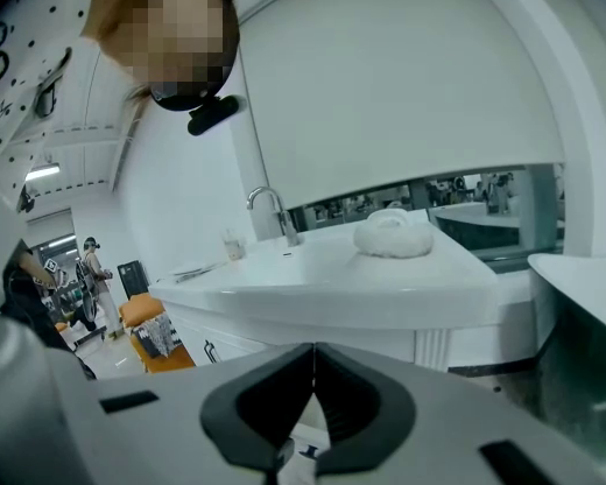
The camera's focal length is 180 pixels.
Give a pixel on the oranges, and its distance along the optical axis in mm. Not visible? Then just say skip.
skip

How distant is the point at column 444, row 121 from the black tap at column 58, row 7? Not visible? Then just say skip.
skip

Please identify which of the tap and the point at column 346, row 286 is nearest the camera. Not visible? Then just say skip.
The point at column 346, row 286.

Estimate the distance from the camera to the point at column 414, row 285.
Around 146 millimetres.

depth from camera for the point at column 332, row 156
Around 788 millimetres.

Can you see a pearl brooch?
No.

